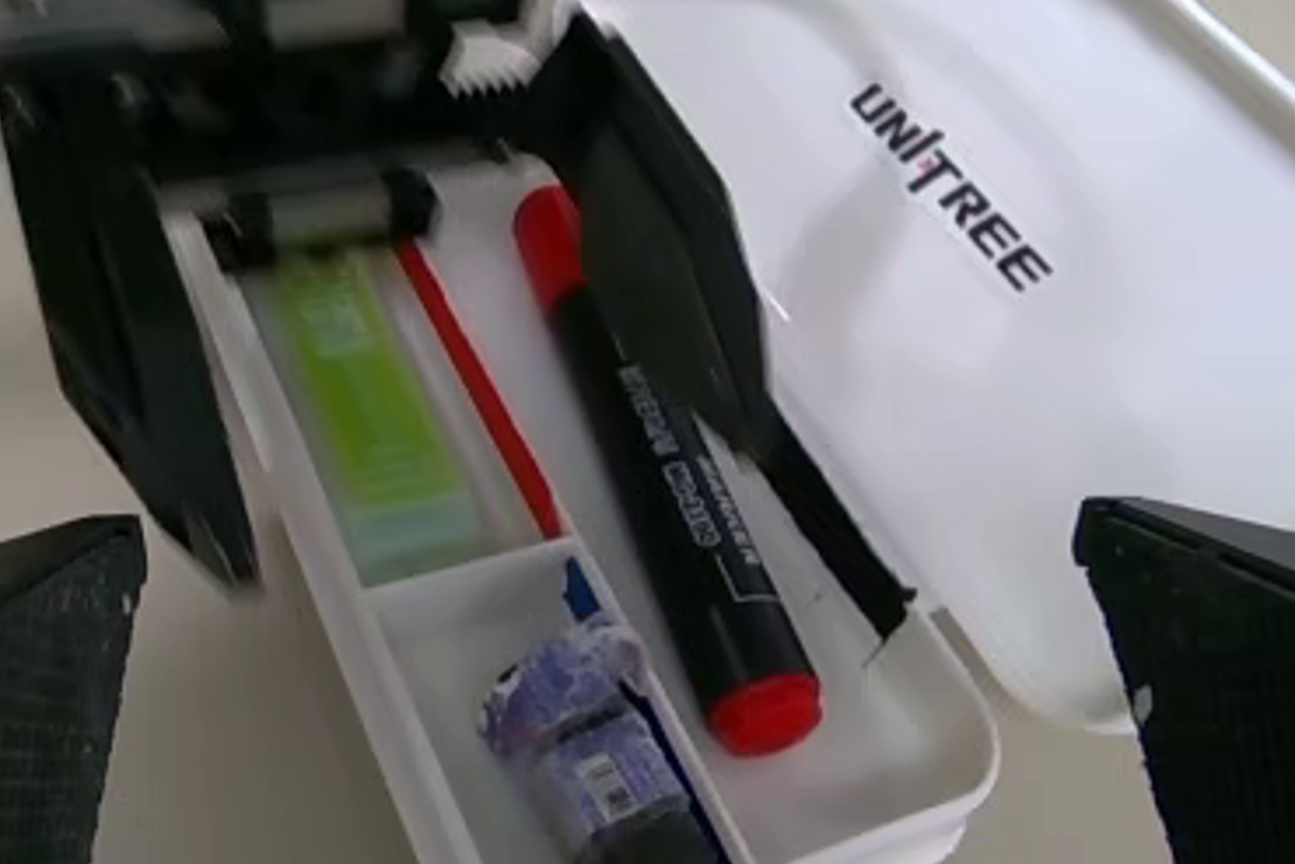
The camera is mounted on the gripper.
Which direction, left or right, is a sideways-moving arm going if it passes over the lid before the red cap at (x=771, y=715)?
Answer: Left
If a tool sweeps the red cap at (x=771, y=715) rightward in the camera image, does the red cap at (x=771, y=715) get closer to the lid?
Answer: Yes
